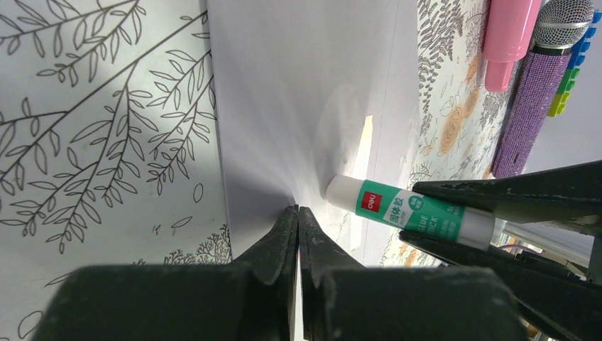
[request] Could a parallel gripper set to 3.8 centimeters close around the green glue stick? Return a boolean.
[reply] true
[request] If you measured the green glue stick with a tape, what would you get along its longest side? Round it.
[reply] 8 centimeters
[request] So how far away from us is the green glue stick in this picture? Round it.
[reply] 14 centimeters
